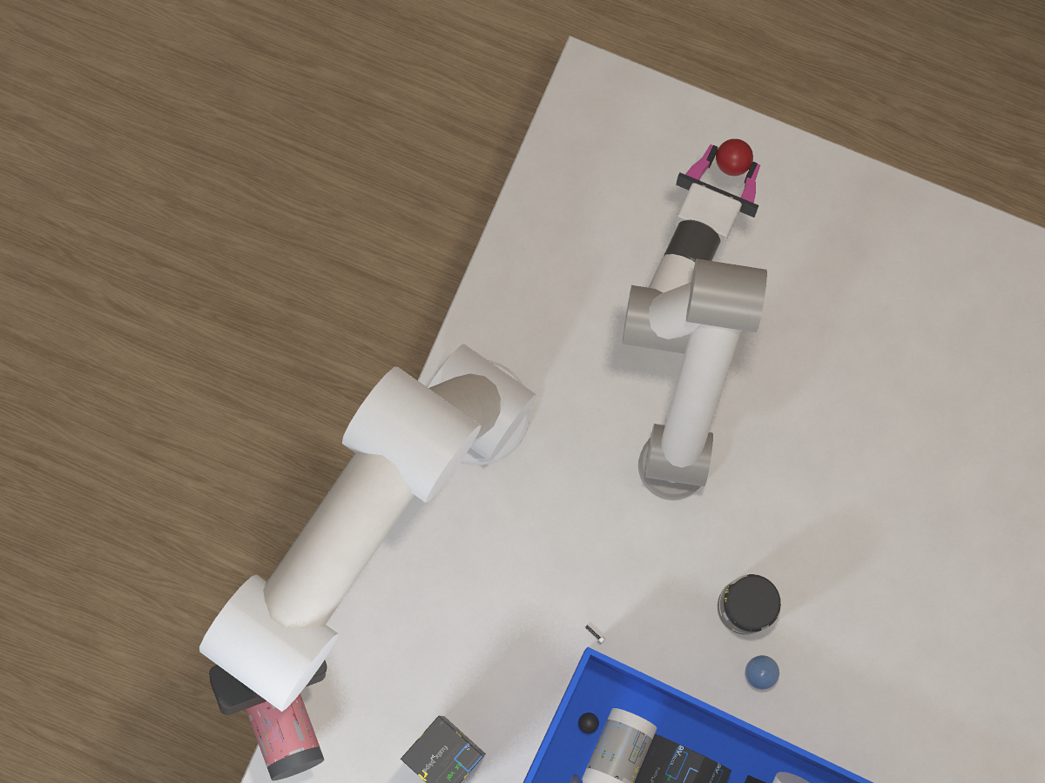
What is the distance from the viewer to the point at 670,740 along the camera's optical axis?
238.3 cm

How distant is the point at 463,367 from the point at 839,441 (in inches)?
19.85

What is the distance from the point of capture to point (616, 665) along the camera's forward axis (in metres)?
2.350

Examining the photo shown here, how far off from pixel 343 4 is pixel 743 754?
1625mm

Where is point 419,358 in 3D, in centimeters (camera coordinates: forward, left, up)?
(334.5, 17.6, 5.6)

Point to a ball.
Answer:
[734, 157]

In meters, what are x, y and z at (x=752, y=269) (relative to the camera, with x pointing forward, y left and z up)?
(2.020, -0.237, 0.126)

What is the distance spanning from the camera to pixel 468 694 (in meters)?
2.462

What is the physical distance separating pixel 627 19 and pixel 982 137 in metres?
0.653

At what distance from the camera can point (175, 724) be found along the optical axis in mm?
3241

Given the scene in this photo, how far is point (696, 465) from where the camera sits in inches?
93.51

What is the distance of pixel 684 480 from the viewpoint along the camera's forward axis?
239.2 cm

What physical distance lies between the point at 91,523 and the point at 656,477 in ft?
4.166

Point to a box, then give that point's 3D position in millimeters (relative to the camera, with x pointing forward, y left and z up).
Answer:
(442, 753), at (2262, 92, -418)

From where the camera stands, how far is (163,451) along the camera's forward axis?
3.317 m

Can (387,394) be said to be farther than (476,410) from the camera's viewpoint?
No

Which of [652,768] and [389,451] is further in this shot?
[652,768]

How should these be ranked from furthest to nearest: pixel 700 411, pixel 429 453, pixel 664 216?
pixel 664 216 → pixel 700 411 → pixel 429 453

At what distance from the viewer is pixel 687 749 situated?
7.757ft
